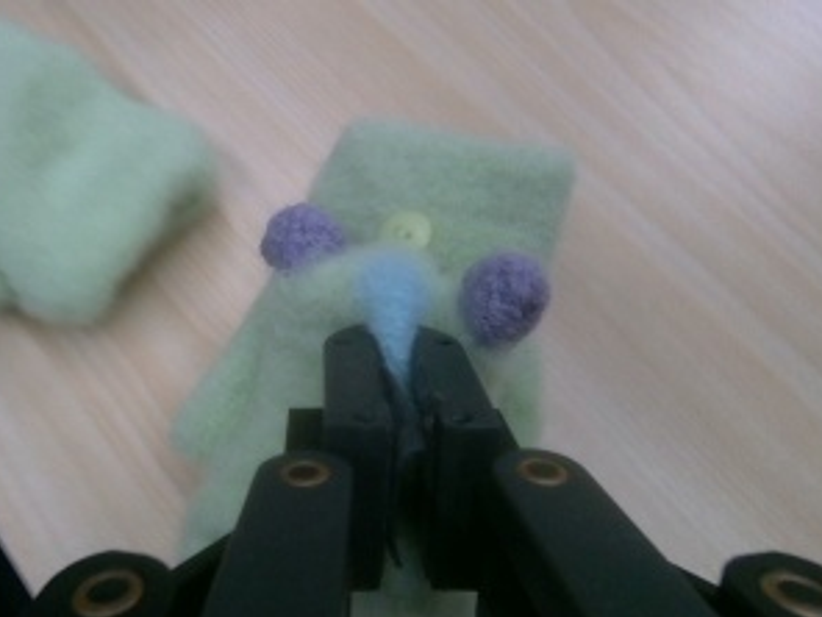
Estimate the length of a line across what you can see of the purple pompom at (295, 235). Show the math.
Actual size ≈ 1.7 cm
Edge pixels: (262, 249), (334, 220)
Size in pixels = √((334 − 262)² + (249 − 220)²) = 78 px
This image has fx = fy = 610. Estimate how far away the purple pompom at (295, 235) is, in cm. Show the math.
Depth = focal length × actual size ÷ size in pixels = 610 × 1.7 ÷ 78 = 13.3 cm
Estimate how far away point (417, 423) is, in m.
0.09
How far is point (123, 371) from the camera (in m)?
0.17
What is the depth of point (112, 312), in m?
0.18
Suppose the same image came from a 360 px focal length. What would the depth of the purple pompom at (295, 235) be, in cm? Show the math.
Depth = focal length × actual size ÷ size in pixels = 360 × 1.7 ÷ 78 = 7.8 cm
